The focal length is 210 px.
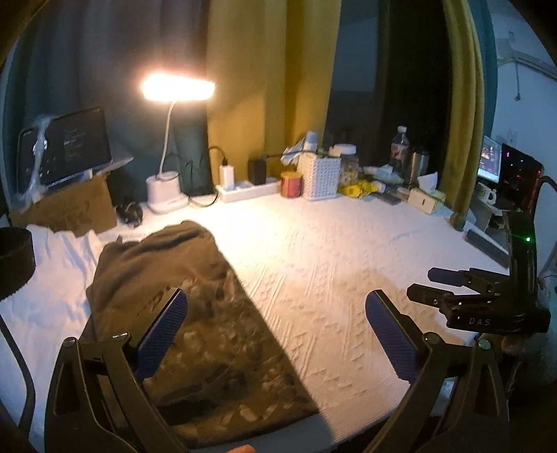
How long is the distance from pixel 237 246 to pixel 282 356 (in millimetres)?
223

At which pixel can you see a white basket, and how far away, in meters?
(321,176), 0.537 meters

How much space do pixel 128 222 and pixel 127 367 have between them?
0.474m

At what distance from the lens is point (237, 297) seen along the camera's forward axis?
0.264m

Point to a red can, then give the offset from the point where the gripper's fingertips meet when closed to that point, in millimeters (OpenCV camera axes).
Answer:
(290,184), offset (36, -156, 426)

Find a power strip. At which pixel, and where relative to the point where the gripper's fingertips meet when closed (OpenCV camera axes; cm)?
[247,190], offset (-7.8, -14.0, 42.0)

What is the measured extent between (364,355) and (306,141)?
19.96 inches

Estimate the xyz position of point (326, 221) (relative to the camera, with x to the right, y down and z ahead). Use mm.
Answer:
(110, -19, 470)

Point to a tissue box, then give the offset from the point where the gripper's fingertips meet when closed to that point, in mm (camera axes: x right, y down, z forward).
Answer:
[426,200], offset (435, -122, 379)

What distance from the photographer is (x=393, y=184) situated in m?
0.630

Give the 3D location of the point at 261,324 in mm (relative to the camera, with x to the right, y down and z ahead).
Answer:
(-18, 108, 231)

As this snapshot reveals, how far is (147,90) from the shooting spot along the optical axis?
25.8 centimetres

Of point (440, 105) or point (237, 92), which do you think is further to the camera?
point (440, 105)

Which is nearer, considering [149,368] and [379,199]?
[149,368]

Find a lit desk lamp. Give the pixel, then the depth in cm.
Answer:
(167, 174), 49.6 cm

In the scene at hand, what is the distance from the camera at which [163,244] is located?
32.0cm

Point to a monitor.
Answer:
[491,163]

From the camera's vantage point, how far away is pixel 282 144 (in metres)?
0.607

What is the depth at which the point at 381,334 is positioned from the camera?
0.087 m

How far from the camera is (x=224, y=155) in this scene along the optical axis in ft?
1.738

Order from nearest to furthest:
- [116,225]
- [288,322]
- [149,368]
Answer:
[149,368] → [288,322] → [116,225]

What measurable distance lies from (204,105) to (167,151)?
0.149m

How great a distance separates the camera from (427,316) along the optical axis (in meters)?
0.242
